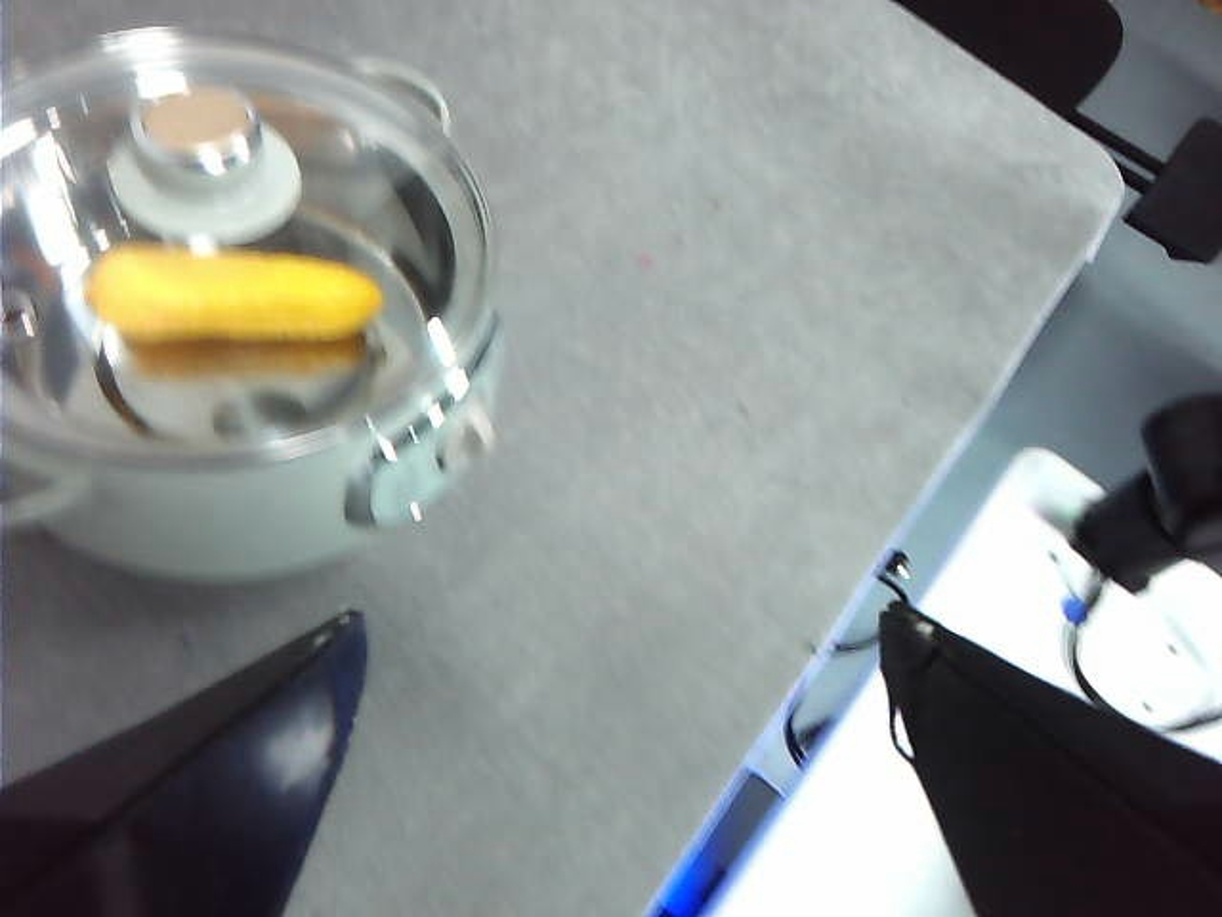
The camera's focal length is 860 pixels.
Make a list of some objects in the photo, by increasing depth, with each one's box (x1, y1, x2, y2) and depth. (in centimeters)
1. yellow toy corn: [86, 243, 382, 342], 37.1 cm
2. pot with glass lid: [0, 29, 498, 581], 41.0 cm

